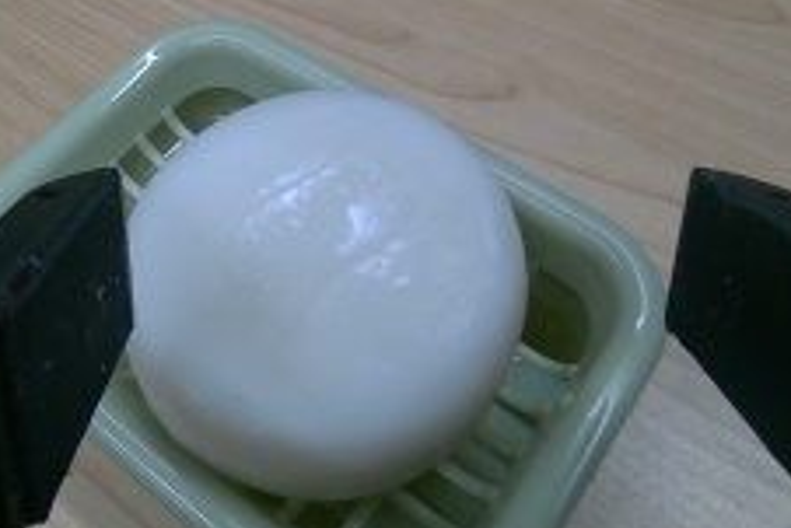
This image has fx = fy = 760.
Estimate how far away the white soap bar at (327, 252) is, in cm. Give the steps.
True size ≈ 6.7 cm
Edges: (327, 89), (327, 501)
Apparent size = 501 − 89 = 412 px
Distance = focal length × true size / apparent size = 760 × 6.7 / 412 = 12.4 cm
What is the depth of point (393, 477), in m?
0.111
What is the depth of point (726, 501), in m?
0.140
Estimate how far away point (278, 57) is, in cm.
16.5
